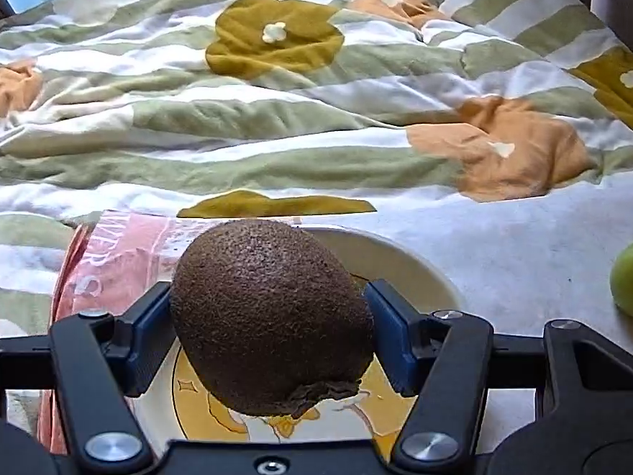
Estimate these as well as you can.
Input: Give your best guess for how wide the kiwi is. (Unit: inches)
Output: ~1.8 inches
